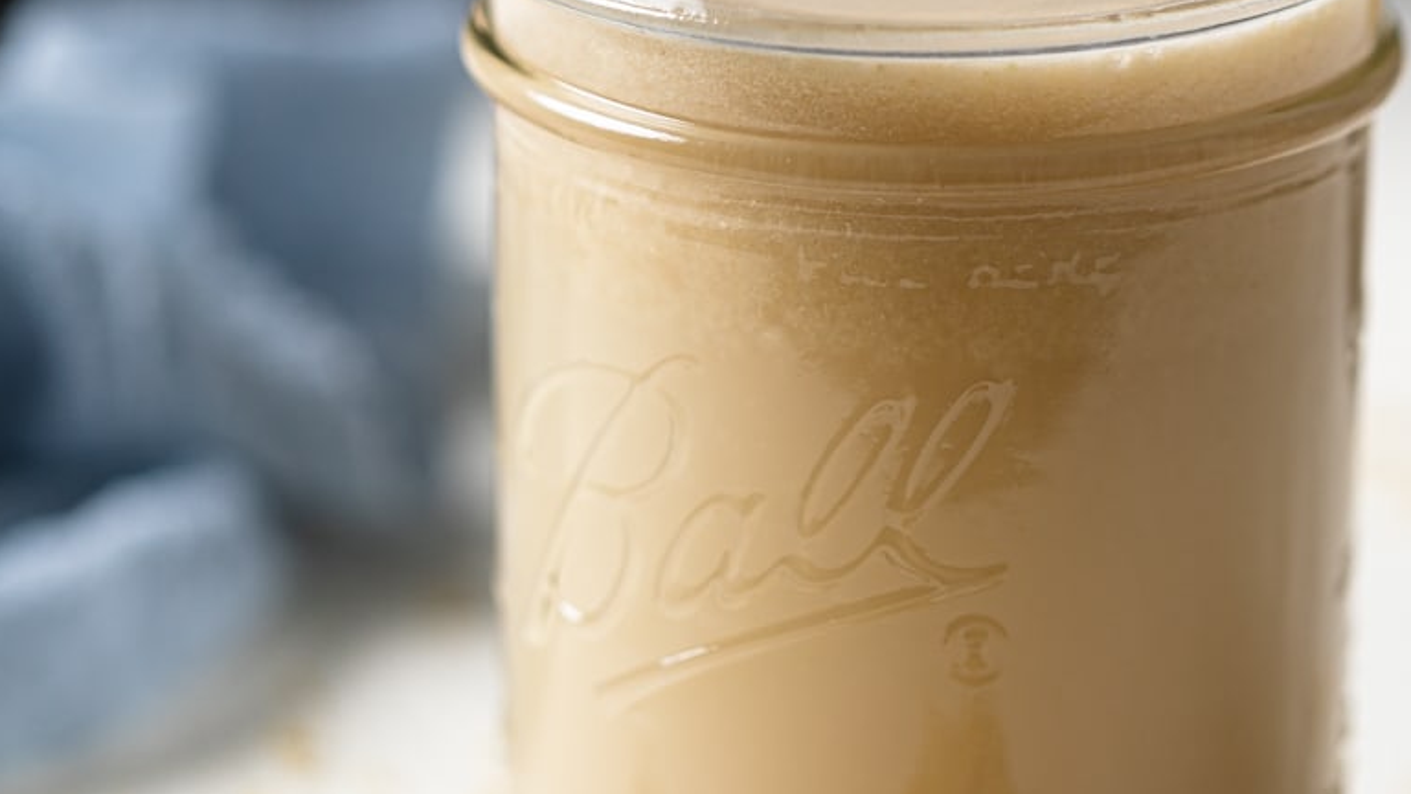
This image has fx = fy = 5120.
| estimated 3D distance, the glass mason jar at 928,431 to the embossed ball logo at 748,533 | 19 millimetres |
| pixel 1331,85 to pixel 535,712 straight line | 96 millimetres |
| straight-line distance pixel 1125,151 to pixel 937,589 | 43 millimetres |
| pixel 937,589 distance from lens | 454 millimetres |
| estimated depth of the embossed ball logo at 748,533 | 456 millimetres |
